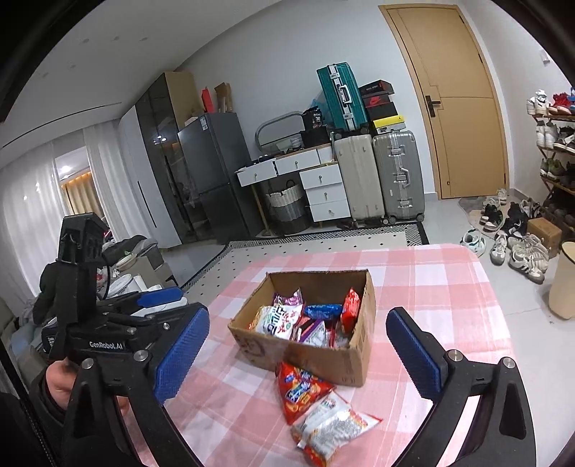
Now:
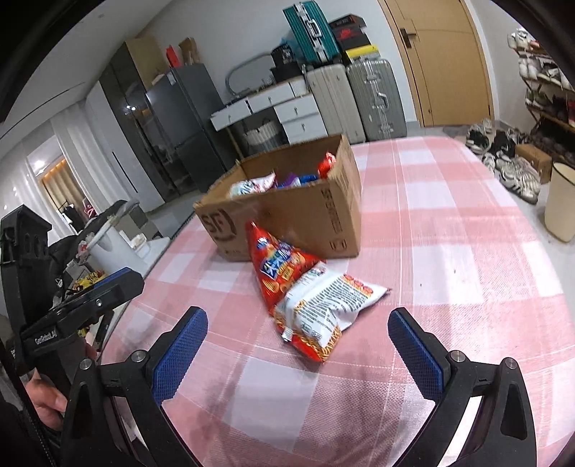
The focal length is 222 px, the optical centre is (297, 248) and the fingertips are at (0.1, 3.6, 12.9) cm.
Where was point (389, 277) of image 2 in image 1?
[383, 408]
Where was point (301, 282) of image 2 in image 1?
[316, 412]
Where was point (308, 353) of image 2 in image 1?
[315, 460]
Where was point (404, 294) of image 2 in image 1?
[391, 423]
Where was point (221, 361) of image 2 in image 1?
[245, 449]
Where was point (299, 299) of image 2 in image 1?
[314, 427]
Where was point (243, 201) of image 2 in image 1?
[275, 341]
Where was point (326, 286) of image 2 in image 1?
[334, 418]
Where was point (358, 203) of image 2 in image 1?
[370, 338]
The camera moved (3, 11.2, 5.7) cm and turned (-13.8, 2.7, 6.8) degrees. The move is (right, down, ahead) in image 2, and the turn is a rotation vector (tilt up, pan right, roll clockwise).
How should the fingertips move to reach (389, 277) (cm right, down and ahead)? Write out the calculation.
In image 1: (383, 408)
Lens distortion: too large to triangulate
Depth ~ 22.0 cm
Right of the camera ~ 9.7 cm
Down from the camera ~ 3.0 cm
From the fingertips = (right, down, depth) - fingertips = (9.7, 3.0, 22.0) - (0.1, 3.6, 12.9) = (9.6, -0.6, 9.1) cm
Between the fingers? no
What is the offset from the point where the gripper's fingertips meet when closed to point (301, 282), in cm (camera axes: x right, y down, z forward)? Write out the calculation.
In image 1: (316, 412)
Lens distortion: too large to triangulate
Depth ~ 20.6 cm
Right of the camera = (x - centre x) * depth / focal length = (301 - 297) * 20.6 / 222 = 0.4 cm
Down from the camera = (y - centre y) * depth / focal length = (282 - 248) * 20.6 / 222 = 3.2 cm
From the fingertips = (right, down, depth) - fingertips = (0.4, 3.2, 20.6) - (0.1, 3.6, 12.9) = (0.3, -0.4, 7.7) cm
Between the fingers? no
